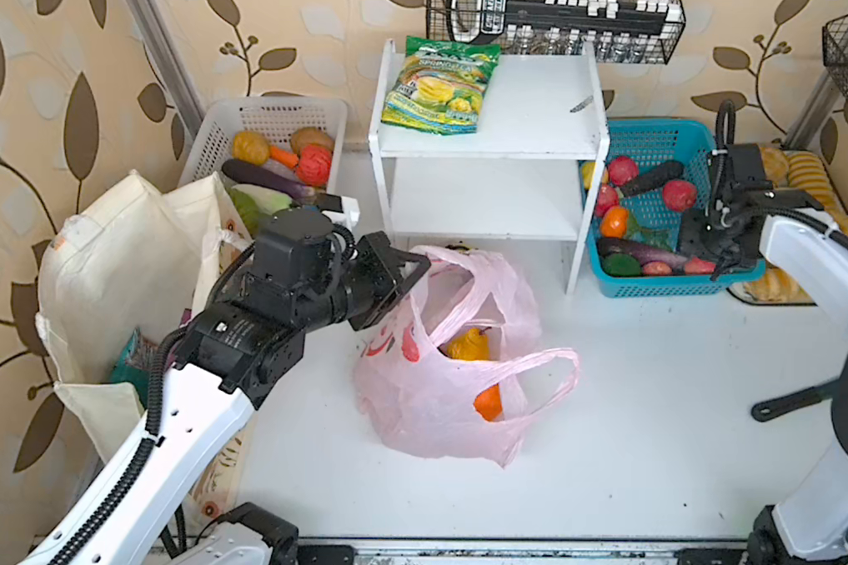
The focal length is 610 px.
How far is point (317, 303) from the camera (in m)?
0.57
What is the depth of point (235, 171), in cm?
113.7
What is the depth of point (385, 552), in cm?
78.3
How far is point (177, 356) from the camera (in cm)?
48.9
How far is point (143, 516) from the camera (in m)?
0.42
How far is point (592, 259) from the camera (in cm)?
94.6
